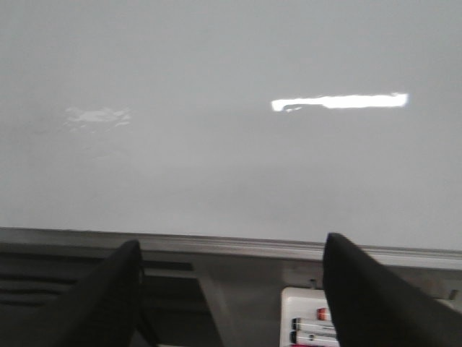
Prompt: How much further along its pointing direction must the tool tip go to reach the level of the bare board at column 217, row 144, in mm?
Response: 229 millimetres

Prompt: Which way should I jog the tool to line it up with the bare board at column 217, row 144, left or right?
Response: Left

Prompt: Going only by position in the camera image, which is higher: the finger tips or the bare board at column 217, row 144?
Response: The bare board at column 217, row 144

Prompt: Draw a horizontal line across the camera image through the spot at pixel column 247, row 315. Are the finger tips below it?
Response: No

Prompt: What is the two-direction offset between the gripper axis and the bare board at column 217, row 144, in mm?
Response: Left: 13 millimetres / down: 30 millimetres

